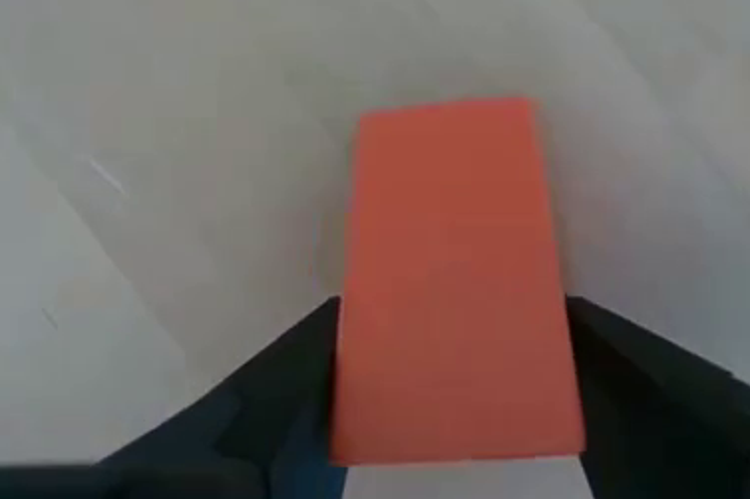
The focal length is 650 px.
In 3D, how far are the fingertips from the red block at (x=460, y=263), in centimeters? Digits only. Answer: 2.3
